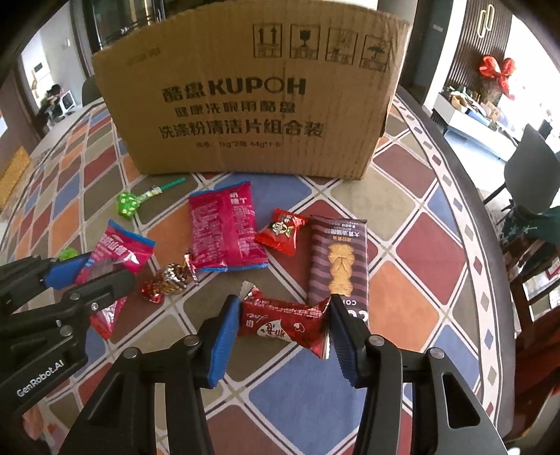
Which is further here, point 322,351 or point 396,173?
point 396,173

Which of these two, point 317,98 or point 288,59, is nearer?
point 288,59

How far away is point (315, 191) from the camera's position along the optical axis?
0.612 feet

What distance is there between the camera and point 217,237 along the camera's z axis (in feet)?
0.47

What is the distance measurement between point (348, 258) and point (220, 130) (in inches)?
5.32

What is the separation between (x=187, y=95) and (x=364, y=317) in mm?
194

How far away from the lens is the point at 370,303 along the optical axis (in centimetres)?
13.9

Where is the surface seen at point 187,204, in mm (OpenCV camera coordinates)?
(-86, -32, 179)

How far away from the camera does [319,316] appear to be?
0.11 m

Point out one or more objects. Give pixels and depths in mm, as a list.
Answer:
- red foil candy (284, 324): 108 mm

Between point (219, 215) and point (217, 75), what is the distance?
0.10m

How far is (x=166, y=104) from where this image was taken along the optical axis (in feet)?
0.40

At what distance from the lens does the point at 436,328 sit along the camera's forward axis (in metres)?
0.13

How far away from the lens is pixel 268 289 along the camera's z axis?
0.14 meters

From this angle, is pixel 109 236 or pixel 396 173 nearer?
pixel 109 236

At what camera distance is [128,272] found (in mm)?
108

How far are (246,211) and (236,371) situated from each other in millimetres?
113

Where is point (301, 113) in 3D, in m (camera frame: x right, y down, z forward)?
(0.013, -0.088, 0.131)
